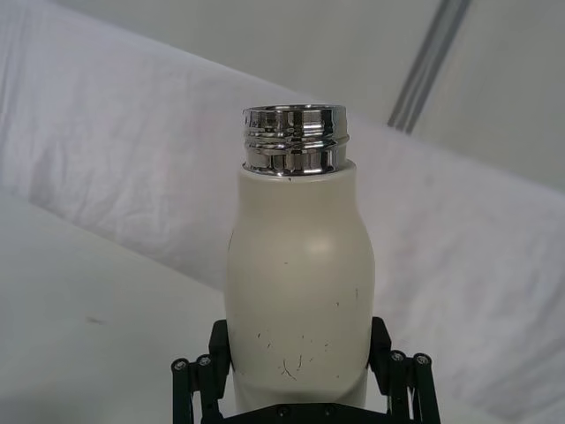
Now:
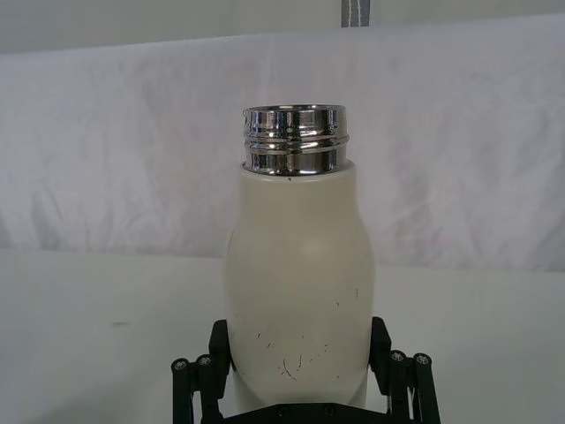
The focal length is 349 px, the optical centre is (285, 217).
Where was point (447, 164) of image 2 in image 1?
[440, 280]
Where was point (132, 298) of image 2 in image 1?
[114, 295]
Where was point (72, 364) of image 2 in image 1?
[40, 349]
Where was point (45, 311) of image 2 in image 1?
[24, 277]
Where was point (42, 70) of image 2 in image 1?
[114, 45]
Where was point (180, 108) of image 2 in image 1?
[226, 133]
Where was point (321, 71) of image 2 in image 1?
[366, 157]
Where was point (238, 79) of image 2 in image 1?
hidden
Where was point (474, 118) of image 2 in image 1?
[477, 252]
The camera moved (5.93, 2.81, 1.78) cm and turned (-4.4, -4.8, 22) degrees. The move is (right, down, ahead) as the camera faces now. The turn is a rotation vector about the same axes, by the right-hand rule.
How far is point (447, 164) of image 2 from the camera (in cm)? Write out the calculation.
Same point in image 1: (440, 280)
Lens distortion: small
With the camera's turn undone = (440, 280) rotated by (4.4, 4.8, -22) degrees = (483, 185)
Disparity in x = 483 - 447 = 36 px
Pixels from centre = 483 - 285 = 198 px
Depth = (focal length * move right - pixels from centre * move ahead) / disparity = (349 * 5.93 - 198 * 1.78) / 36 = (2069.57 - 352.44) / 36 = 1717.13 / 36 = 47.7 cm
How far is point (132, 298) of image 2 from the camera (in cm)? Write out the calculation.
Same point in image 1: (114, 295)
Lens distortion: small
With the camera's turn undone = (114, 295) rotated by (4.4, 4.8, -22) degrees = (185, 316)
Disparity in x = 185 - 132 = 53 px
Pixels from centre = 185 - 285 = -100 px
Depth = (focal length * move right - pixels from centre * move ahead) / disparity = (349 * 5.93 - (-100) * 1.78) / 53 = (2069.57 - (-178)) / 53 = 2247.57 / 53 = 42.4 cm
